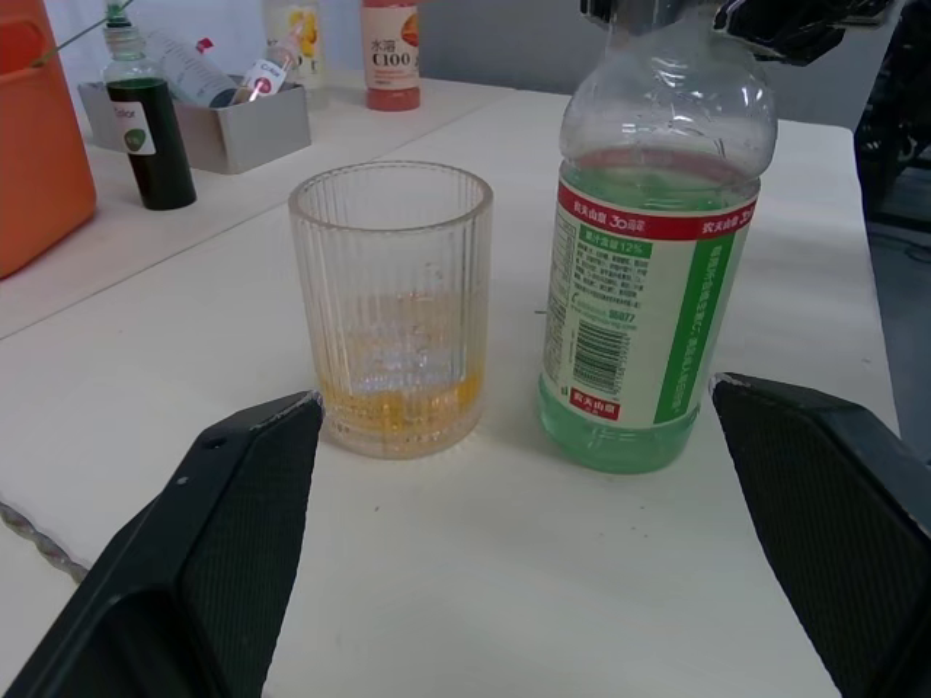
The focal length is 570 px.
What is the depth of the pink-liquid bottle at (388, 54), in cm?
63.3
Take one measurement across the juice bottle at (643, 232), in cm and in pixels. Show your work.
True size: about 5.9 cm
Endpoints: (557, 208), (737, 260)
Apparent size = sqrt((737 - 557)^2 + (260 - 208)^2) = 187 px
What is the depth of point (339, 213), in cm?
21.7
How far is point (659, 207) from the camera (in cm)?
16.5
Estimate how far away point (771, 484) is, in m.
0.082
